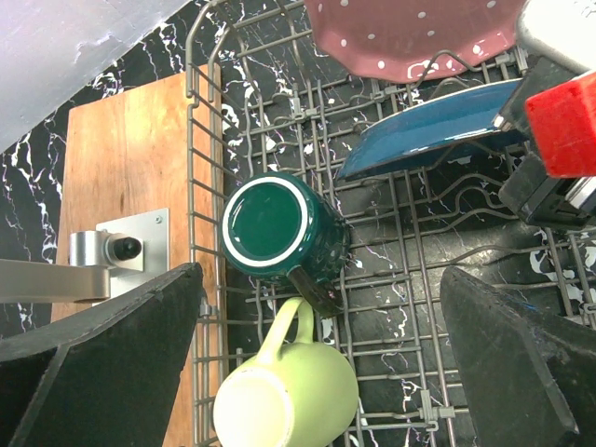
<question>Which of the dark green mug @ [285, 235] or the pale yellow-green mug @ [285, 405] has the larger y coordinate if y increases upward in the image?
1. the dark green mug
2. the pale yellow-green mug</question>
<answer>1</answer>
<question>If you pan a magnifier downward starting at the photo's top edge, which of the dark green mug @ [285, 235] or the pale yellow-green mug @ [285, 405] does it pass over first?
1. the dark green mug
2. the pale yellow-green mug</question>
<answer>1</answer>
